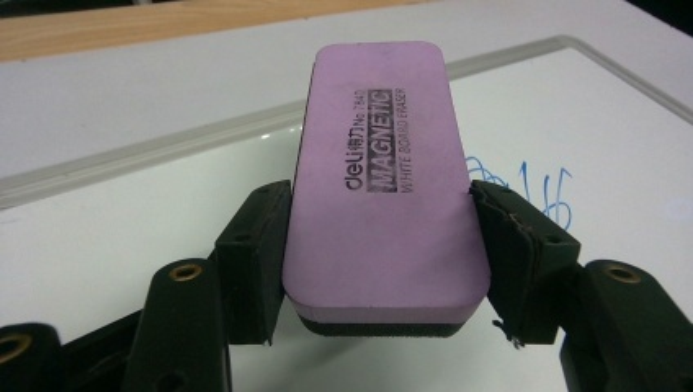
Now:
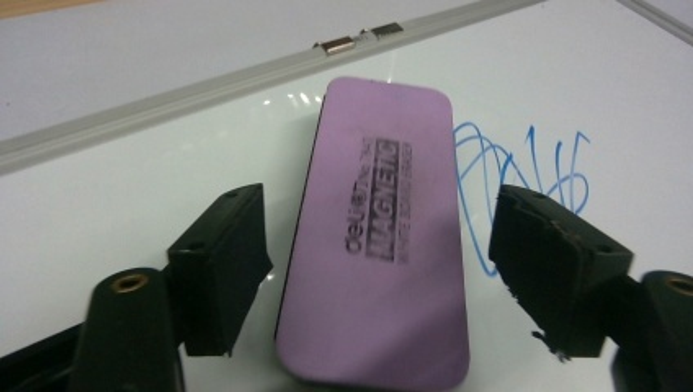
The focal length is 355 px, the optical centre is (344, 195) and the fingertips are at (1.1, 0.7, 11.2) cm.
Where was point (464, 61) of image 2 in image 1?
[468, 106]
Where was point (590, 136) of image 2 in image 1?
[573, 172]
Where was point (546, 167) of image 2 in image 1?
[536, 195]
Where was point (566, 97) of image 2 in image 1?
[552, 139]
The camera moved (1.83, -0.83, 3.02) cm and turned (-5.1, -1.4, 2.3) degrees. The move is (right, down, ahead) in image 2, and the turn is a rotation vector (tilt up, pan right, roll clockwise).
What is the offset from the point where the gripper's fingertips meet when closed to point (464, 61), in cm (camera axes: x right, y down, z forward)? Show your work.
Match in image 1: (468, 106)
Lens distortion: small
Without the rotation = (468, 106) rotated by (5.1, 1.4, -2.3) degrees = (477, 65)
Parallax in x = 477 - 464 = 13 px
Pixels from centre = 477 - 344 = 133 px
Depth = (focal length * move right - pixels from centre * move ahead) / parallax = (355 * 1.83 - 133 * 3.02) / 13 = (649.65 - 401.66) / 13 = 247.99 / 13 = 19.1 cm
Right of the camera = (x - centre x) * depth / focal length = (464 - 344) * 19.1 / 355 = 6.5 cm
Down from the camera = (y - centre y) * depth / focal length = (61 - 195) * 19.1 / 355 = -7.2 cm
Offset = (right, down, depth) - fingertips = (6.5, -7.2, 19.1) - (1.1, 0.7, 11.2) = (5.4, -7.9, 7.9) cm
Between the fingers? no
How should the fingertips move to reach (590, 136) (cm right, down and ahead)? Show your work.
Match in image 1: (573, 172)
Lens distortion: small
Without the rotation = (573, 172) rotated by (5.1, 1.4, -2.3) degrees = (586, 130)
Parallax in y = 130 - 136 = -6 px, too small to triangulate
Estimated depth ~ 17.8 cm
Right of the camera ~ 12.5 cm
Down from the camera ~ -3.0 cm
Offset = (right, down, depth) - fingertips = (12.5, -3.0, 17.8) - (1.1, 0.7, 11.2) = (11.4, -3.7, 6.6) cm
Between the fingers? no
